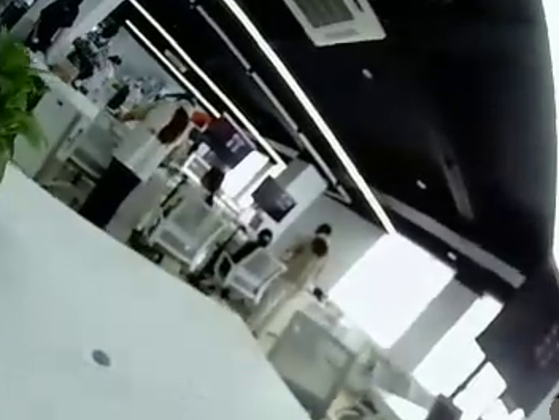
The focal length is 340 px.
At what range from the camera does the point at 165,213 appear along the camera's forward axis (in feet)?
9.025

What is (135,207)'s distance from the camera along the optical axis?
9.548 ft

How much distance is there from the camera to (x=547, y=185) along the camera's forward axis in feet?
6.825

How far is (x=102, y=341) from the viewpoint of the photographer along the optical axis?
0.551 m

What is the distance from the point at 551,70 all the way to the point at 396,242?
4.958 metres

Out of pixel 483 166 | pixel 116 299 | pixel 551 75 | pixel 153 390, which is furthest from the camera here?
pixel 483 166

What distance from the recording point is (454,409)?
0.861 metres

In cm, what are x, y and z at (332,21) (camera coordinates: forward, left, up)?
(219.6, -26.2, 141.0)

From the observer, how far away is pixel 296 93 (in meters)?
4.195

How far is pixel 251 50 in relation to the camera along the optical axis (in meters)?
4.655

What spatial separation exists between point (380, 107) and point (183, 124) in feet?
6.432

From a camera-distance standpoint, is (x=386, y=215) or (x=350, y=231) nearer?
(x=386, y=215)

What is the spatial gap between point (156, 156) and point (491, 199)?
3085 mm

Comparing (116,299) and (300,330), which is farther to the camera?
(300,330)

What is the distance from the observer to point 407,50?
7.754ft

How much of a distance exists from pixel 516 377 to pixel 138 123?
2.807 m

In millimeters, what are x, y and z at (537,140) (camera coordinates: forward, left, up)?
(1903, -1766, 645)

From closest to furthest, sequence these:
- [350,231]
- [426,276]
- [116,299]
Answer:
[116,299] → [426,276] → [350,231]

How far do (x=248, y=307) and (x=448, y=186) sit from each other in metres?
2.657

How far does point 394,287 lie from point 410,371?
1485mm

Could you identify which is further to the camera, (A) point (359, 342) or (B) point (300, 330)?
(A) point (359, 342)

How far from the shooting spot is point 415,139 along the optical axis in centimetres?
329.5

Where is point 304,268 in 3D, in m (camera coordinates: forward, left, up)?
(3.768, -0.279, -0.655)
